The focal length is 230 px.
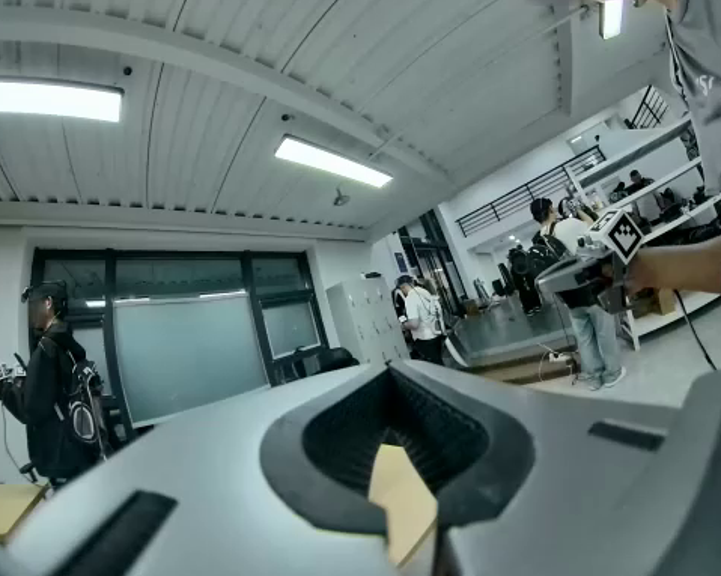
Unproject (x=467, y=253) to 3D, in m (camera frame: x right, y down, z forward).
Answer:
(2.747, -0.843, 5.344)

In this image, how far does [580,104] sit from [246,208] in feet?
14.739

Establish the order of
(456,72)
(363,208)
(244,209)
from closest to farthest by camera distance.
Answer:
(456,72) → (244,209) → (363,208)

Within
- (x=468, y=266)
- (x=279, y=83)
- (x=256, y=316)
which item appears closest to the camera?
(x=279, y=83)

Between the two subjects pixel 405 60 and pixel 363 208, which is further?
pixel 363 208

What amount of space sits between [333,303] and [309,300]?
1.726ft

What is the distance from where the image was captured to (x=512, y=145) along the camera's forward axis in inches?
89.58

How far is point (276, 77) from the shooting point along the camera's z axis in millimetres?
1041

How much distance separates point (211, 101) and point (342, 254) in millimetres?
2955

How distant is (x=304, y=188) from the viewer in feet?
8.369

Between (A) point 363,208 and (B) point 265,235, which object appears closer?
(B) point 265,235

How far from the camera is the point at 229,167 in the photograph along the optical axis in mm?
1841

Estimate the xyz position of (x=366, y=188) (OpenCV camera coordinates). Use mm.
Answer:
(64, -1380, 2936)

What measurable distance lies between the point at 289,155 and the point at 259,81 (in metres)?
0.563

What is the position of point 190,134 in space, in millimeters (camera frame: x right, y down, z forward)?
(-1395, -1133, 1328)

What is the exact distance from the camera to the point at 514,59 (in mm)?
1112

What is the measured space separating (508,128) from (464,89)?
119.4cm

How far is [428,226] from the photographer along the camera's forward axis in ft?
17.379

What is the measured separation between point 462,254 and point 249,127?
5186 mm

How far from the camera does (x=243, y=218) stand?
275.1 cm

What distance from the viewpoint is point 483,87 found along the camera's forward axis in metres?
1.469

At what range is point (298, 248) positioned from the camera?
357.6 centimetres
